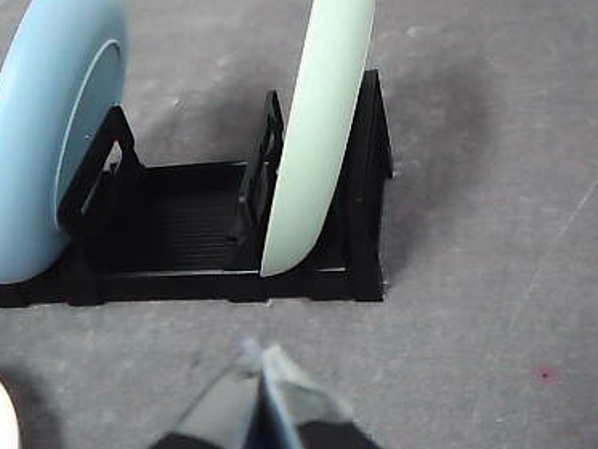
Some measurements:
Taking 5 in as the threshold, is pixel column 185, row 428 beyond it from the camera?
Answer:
no
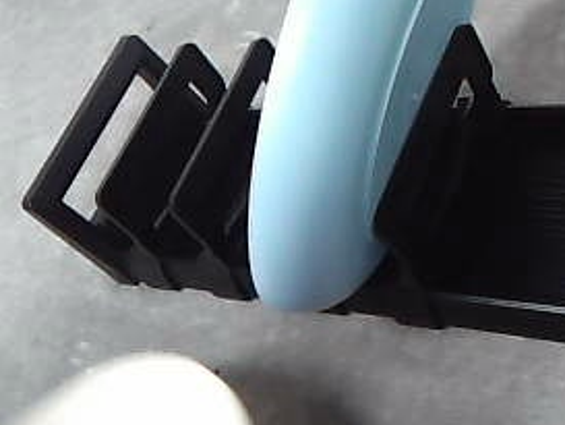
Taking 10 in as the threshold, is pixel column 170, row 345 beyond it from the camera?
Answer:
yes
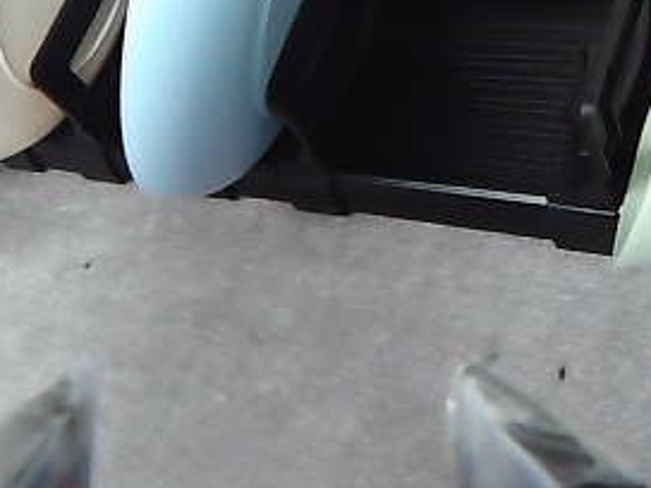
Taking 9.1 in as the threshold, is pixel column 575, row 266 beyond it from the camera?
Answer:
yes
